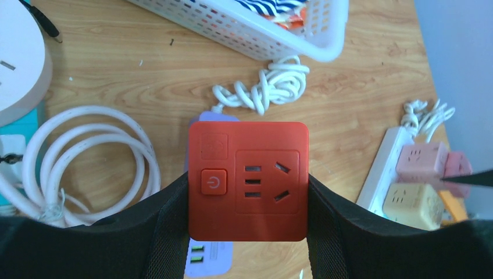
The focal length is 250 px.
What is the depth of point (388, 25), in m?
0.542
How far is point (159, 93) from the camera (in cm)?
26.3
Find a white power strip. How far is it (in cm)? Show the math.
Pixel: (382, 174)
Endpoints: (373, 164), (396, 173)
Size in the image = √((396 - 373)² + (173 - 164)²) = 25 px
Actual size ≈ 4.0 cm
Depth = focal length · actual size / size in the image = 250 · 4.0 / 25 = 40.0 cm
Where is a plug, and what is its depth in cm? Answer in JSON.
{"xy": [413, 204], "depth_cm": 35.2}
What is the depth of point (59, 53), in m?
0.221
